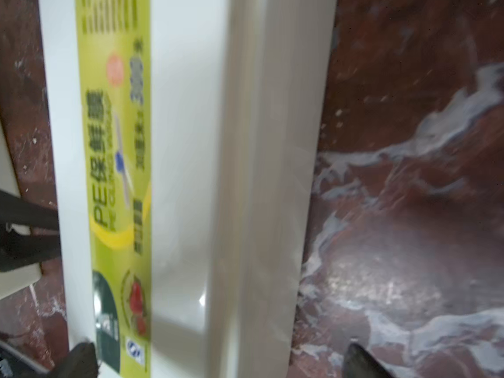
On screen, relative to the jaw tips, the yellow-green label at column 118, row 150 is higher.
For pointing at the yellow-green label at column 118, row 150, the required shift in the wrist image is up.
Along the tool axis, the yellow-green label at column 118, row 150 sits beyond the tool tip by 0.02 metres.
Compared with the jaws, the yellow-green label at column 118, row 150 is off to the left.
